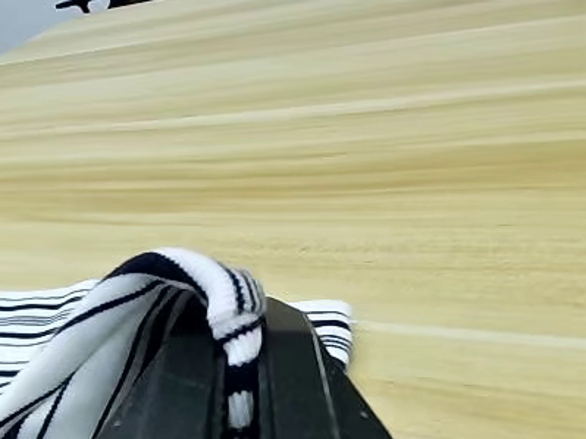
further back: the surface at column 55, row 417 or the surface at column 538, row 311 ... the surface at column 538, row 311
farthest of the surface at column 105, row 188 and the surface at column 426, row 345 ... the surface at column 105, row 188
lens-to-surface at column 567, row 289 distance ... 16.9 cm
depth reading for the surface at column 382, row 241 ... 20.8 cm
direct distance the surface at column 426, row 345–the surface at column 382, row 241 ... 6.1 cm
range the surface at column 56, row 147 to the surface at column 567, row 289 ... 38.8 cm
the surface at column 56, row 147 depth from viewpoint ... 38.9 cm
